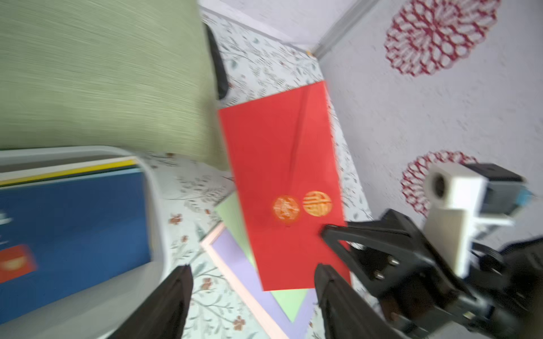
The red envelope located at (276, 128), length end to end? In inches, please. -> 7.5 in
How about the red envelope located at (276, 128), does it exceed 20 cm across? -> no
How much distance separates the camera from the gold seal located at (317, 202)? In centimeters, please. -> 17.7 cm
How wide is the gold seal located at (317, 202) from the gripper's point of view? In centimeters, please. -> 2.6 cm
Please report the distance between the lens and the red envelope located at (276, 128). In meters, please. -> 0.177 m
